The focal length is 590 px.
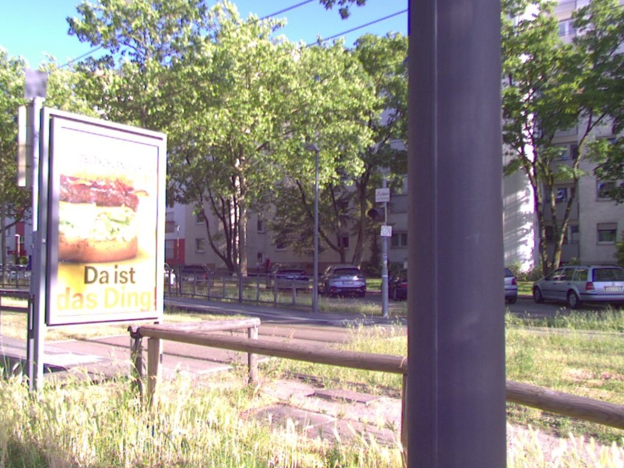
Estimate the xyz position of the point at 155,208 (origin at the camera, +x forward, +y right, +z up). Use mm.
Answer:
(6050, -1661, 262)

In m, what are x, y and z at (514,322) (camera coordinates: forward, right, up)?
(13.91, 4.53, -1.97)

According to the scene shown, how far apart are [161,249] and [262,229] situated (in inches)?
1886

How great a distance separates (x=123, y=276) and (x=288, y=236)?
46871 mm

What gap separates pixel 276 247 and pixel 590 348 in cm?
3818

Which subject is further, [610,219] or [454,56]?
[610,219]

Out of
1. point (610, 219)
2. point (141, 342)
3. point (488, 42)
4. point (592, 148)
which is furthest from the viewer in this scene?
point (610, 219)

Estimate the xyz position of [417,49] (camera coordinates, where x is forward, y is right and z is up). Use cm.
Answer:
(216, 36, 64)

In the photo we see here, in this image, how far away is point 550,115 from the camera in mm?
28999

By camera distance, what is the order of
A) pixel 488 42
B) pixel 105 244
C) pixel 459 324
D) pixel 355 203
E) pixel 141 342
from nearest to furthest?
pixel 488 42 < pixel 105 244 < pixel 141 342 < pixel 459 324 < pixel 355 203

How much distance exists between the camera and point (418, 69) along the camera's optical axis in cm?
215

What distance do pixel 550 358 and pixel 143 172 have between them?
5924 mm

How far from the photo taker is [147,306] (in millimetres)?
5912

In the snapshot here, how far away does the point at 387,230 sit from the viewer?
47.8m

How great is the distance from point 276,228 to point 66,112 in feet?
134

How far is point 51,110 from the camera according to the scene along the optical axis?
17.0 ft

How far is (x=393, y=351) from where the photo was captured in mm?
9011

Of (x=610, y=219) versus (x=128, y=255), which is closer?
(x=128, y=255)

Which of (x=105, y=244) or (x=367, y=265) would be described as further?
(x=367, y=265)

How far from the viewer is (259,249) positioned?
53.0 metres

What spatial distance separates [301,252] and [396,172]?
10871mm

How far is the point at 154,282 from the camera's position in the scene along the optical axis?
598 centimetres

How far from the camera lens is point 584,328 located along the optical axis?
35.4 feet
